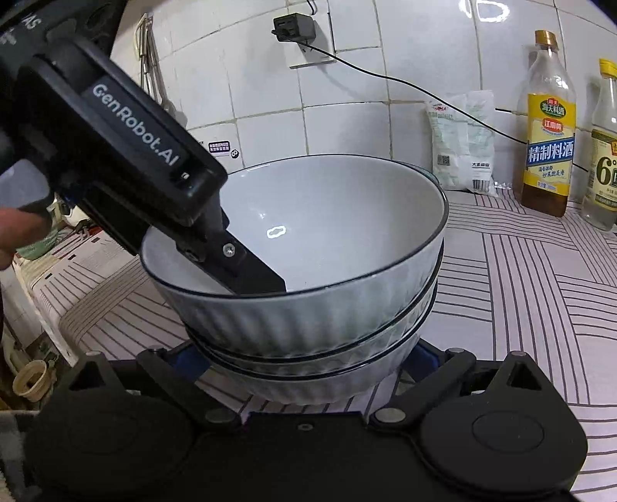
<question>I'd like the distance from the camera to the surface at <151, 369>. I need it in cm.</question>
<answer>7.4</answer>
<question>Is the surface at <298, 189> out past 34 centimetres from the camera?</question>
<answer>No.</answer>
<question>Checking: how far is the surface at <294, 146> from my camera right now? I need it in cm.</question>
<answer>49.6</answer>
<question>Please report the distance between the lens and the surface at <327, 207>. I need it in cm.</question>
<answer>16.3</answer>
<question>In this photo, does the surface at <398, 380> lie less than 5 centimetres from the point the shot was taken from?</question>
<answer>No.</answer>
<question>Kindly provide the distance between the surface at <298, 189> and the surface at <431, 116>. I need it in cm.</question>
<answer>30.7</answer>
